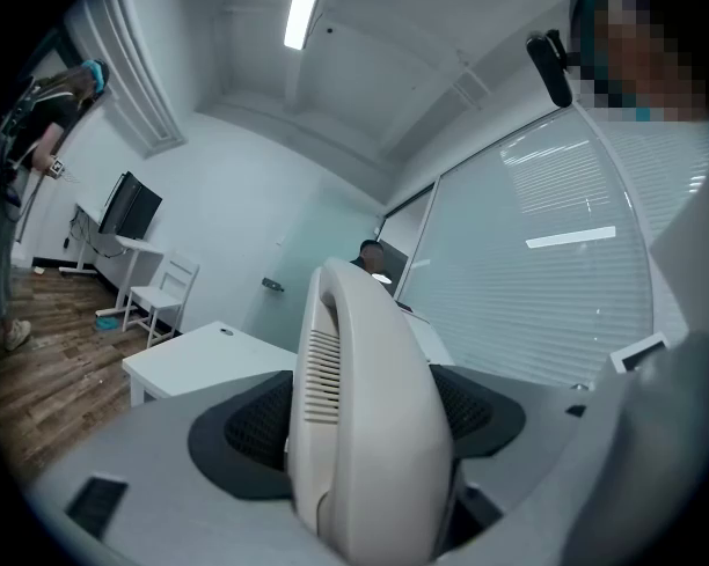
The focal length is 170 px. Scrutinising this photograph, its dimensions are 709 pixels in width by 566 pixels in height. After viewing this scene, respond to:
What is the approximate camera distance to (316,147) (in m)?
1.95

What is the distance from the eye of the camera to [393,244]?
2354mm

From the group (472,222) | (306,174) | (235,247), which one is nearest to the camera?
(472,222)

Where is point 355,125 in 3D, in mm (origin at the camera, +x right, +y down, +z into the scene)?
(-1, -2293, 2014)

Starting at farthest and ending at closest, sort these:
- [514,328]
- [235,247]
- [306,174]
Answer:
[306,174], [235,247], [514,328]

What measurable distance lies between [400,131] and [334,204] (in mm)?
1323

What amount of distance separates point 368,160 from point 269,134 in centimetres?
140.7

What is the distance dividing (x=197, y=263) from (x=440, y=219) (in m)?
2.17

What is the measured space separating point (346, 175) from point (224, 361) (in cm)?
234.6

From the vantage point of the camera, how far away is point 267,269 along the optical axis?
5.378ft

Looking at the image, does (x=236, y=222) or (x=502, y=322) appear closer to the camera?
(x=502, y=322)

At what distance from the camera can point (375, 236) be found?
6.704 feet

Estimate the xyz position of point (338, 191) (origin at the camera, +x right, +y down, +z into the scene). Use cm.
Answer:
(-18.7, -108.2, 191.1)

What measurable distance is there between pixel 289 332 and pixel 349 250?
1.09 m

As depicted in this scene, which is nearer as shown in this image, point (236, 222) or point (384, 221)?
point (236, 222)

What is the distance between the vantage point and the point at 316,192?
71.77 inches

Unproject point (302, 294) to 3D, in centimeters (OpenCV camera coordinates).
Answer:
(-52.9, 12.0, 174.9)

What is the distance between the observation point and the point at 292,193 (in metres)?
1.73

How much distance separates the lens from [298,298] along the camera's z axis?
1.73 m

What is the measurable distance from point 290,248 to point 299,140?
1.54 metres

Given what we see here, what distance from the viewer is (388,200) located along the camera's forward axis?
2.20 m

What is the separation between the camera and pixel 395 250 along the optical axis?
2.45 meters
